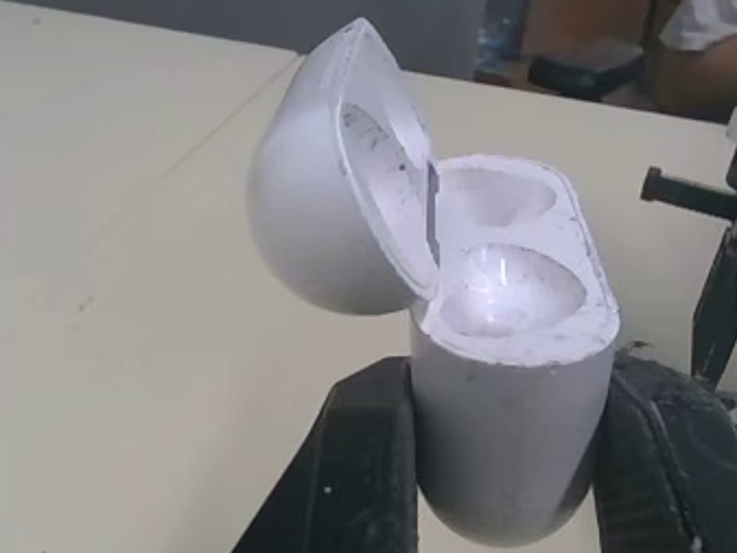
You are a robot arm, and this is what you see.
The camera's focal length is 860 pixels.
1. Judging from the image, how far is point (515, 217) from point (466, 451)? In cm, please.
2.7 centimeters
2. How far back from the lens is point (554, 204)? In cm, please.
9.5 centimeters
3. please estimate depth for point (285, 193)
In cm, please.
7.8 centimeters
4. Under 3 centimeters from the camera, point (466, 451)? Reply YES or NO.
NO
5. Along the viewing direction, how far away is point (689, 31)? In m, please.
0.932 meters
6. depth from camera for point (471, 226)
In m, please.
0.090 meters
